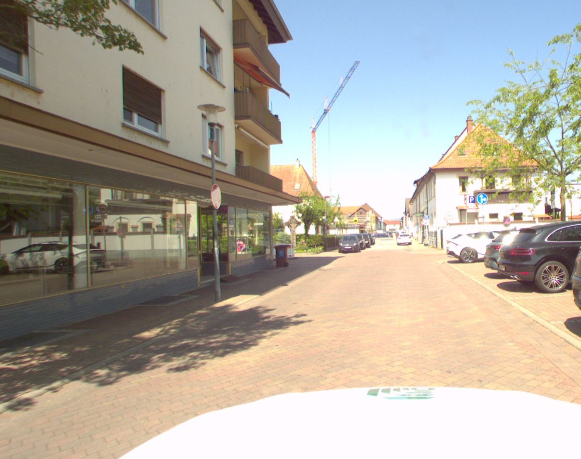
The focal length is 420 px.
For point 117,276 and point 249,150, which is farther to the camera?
point 249,150

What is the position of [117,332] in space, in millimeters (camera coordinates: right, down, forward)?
(-2681, 1679, 7823)

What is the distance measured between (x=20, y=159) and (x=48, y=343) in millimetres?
3068

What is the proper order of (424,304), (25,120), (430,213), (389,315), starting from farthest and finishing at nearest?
(430,213)
(424,304)
(389,315)
(25,120)

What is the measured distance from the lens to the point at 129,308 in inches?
406

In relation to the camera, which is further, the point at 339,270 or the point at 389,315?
the point at 339,270

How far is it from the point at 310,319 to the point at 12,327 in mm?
4644

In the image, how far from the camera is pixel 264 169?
71.2 feet

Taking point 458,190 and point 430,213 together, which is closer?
point 458,190

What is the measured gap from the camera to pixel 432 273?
47.9 feet

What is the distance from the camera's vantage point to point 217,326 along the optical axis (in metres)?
7.99

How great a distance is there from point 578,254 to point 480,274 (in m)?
8.47

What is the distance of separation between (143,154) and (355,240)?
27.3 m

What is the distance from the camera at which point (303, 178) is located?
73397 millimetres

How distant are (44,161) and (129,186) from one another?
2385 mm

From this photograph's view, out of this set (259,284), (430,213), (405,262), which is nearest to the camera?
(259,284)

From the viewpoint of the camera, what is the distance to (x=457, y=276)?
13.5 metres

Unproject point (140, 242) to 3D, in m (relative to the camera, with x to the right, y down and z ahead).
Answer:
(-4.38, 0.40, 14.57)

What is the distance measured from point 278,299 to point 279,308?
1649mm

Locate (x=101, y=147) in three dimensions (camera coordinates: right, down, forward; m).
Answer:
(-2.96, -1.34, 7.95)

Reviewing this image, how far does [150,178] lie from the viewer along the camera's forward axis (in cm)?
1190

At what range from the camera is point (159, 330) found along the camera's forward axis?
7804 millimetres

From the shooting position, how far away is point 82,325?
8.62 metres
